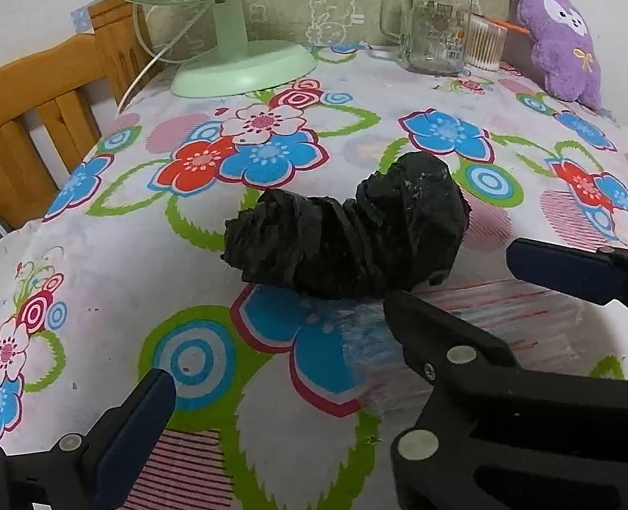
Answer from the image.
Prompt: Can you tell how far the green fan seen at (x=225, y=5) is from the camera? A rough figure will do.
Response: Somewhere near 28 cm.

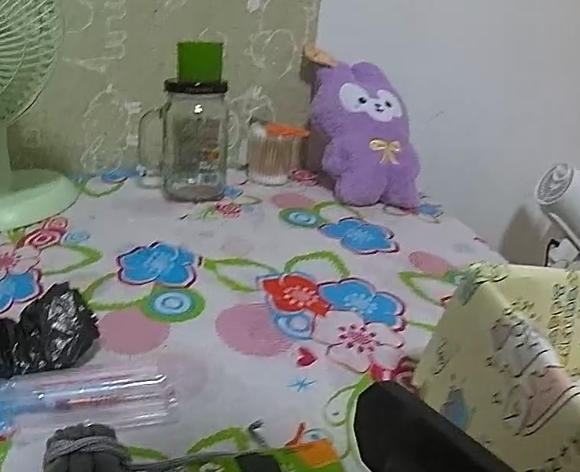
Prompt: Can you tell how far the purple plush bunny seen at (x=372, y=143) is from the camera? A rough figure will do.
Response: Somewhere near 60 cm.

